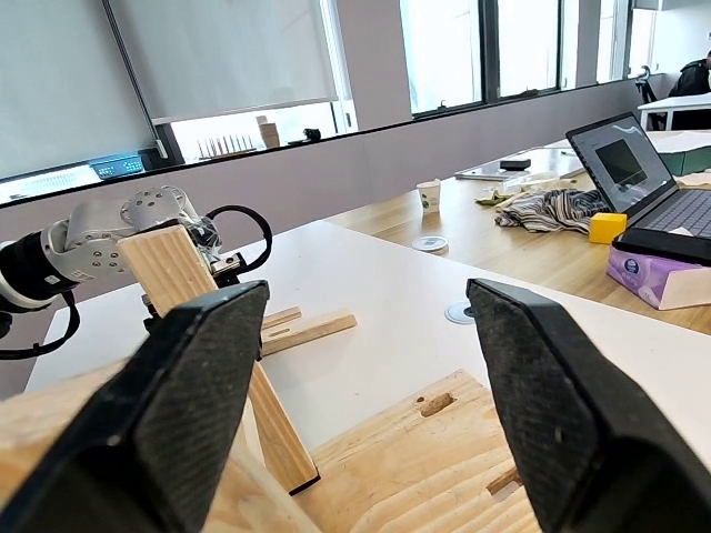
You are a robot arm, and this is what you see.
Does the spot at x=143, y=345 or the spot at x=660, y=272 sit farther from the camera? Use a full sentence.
In terms of distance to the camera, between the spot at x=143, y=345 and the spot at x=660, y=272 the larger belongs to the spot at x=660, y=272.

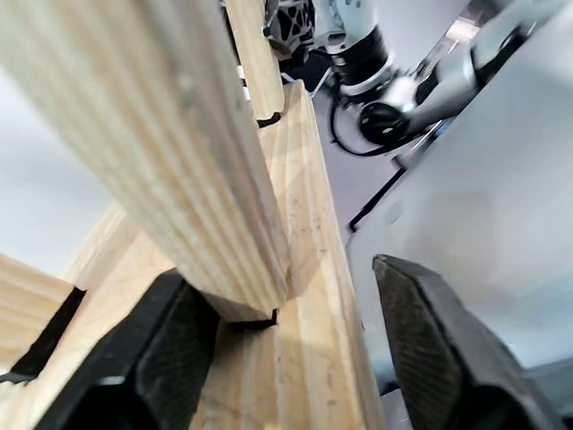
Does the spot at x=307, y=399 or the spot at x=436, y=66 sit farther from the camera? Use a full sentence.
In terms of distance to the camera, between the spot at x=307, y=399 and the spot at x=436, y=66 the larger belongs to the spot at x=436, y=66.

